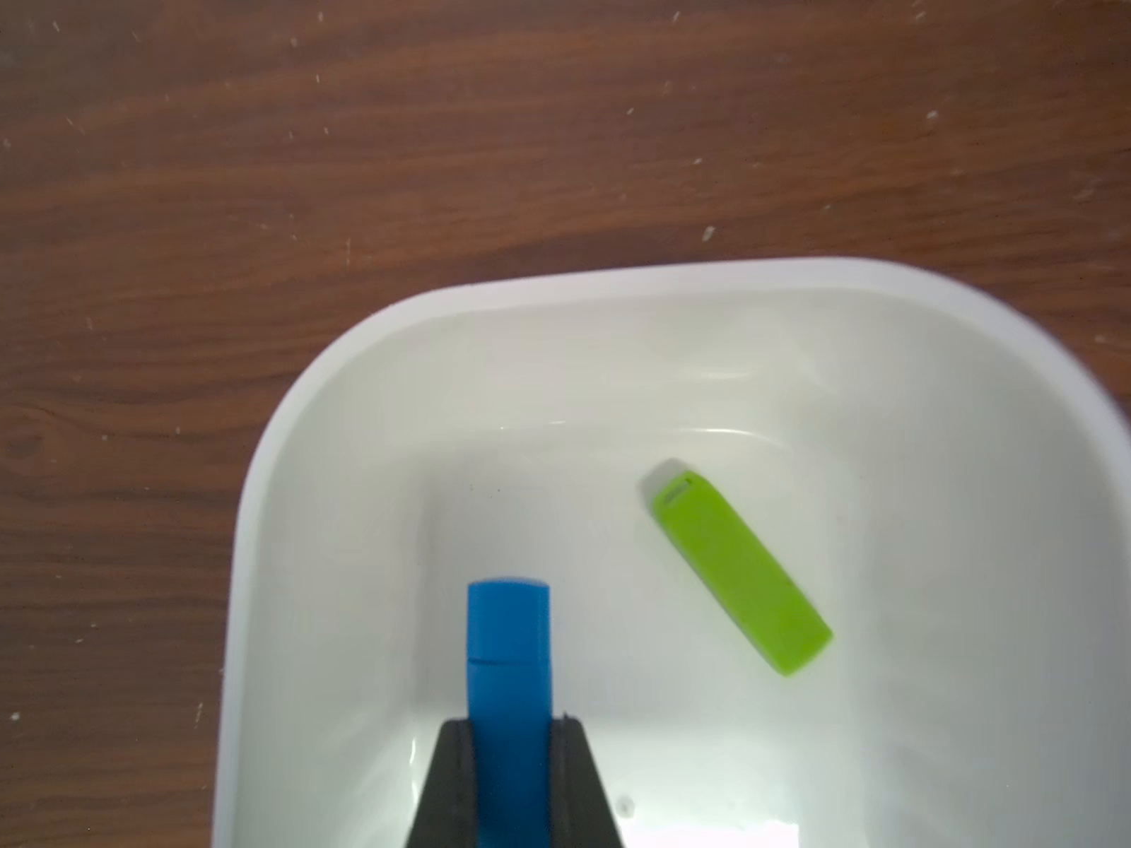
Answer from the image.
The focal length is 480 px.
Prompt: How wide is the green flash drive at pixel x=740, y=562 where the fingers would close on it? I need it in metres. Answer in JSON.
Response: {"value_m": 0.020}

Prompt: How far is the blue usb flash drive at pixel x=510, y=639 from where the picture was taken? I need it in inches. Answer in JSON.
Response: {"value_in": 3.6}

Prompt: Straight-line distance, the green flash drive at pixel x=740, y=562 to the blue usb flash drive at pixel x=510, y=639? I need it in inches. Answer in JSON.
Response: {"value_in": 3.3}

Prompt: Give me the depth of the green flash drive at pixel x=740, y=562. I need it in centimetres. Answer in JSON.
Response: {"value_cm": 14.2}

